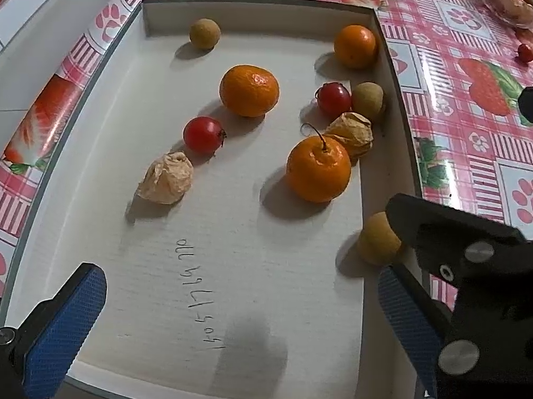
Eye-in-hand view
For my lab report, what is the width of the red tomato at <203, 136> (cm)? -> roughly 2.5 centimeters
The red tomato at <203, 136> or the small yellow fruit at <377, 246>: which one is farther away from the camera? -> the red tomato
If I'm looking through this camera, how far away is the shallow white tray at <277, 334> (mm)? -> Close to 146 millimeters.
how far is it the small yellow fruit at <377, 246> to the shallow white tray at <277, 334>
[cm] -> Around 6.6 centimeters, point to point.
